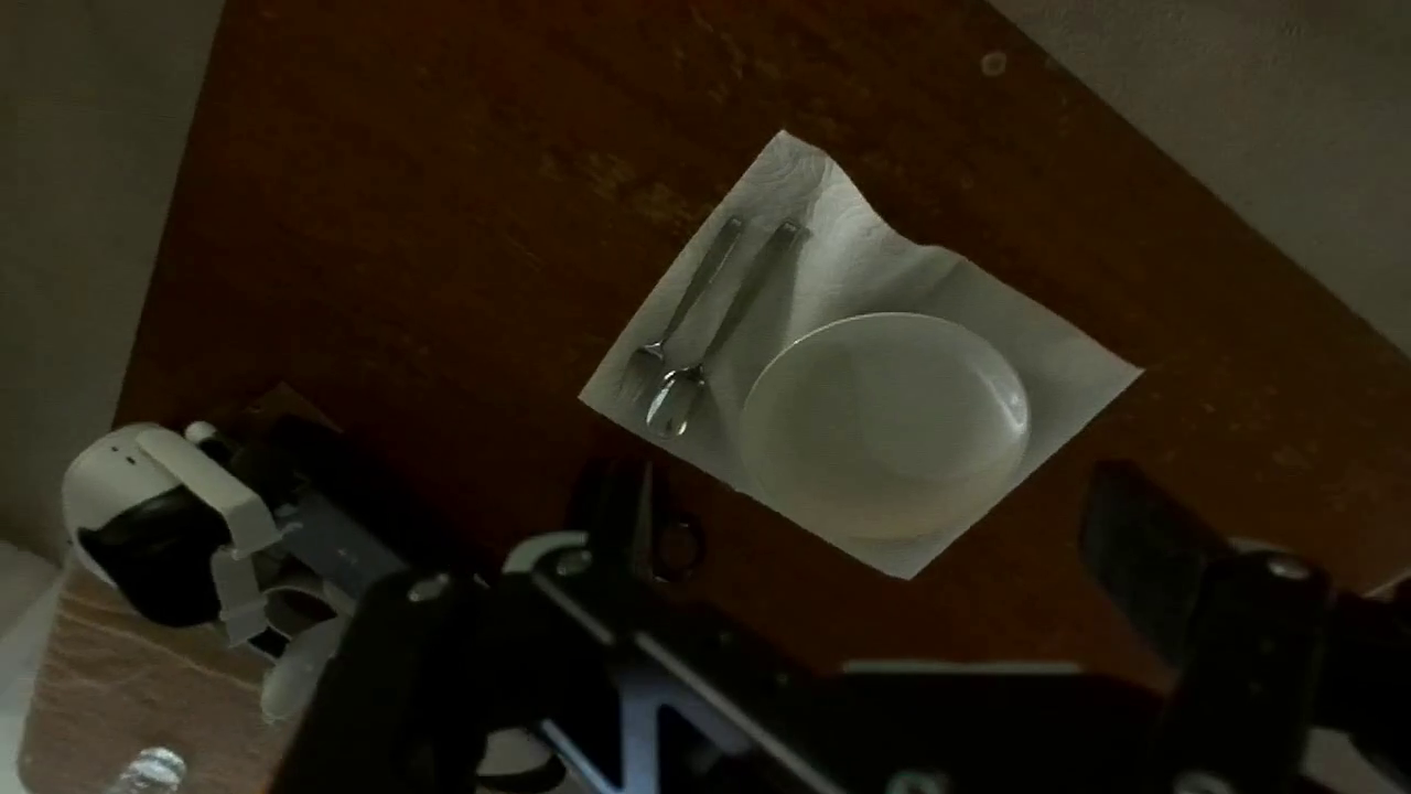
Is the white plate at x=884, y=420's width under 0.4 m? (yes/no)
Yes.
